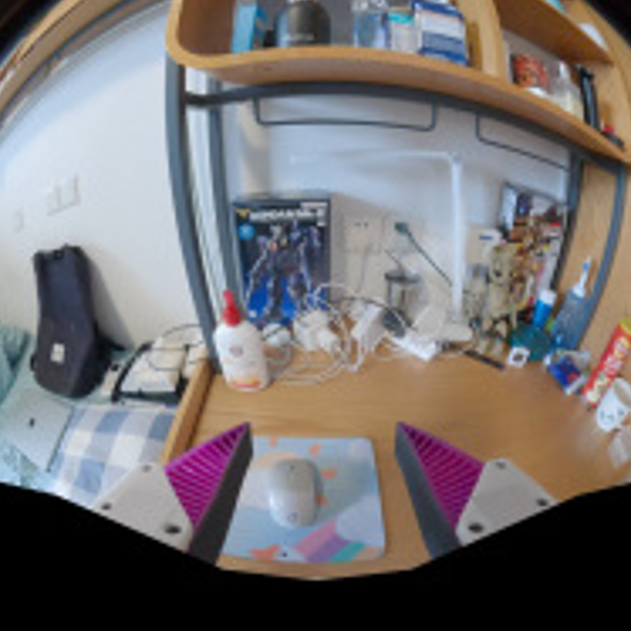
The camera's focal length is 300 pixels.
nearer of the surface at (x=318, y=521) and the surface at (x=129, y=315)	surface at (x=318, y=521)
distance the surface at (x=457, y=261) to the surface at (x=538, y=362) (mm)	327
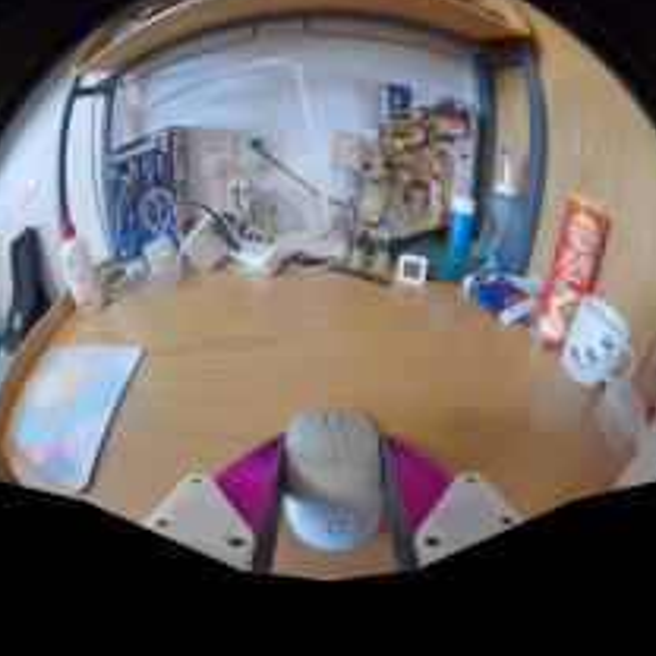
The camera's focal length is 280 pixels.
nearer of the surface at (x=515, y=313) and the surface at (x=165, y=178)	surface at (x=515, y=313)
distance the surface at (x=310, y=534) to the surface at (x=515, y=313) (mm)	365
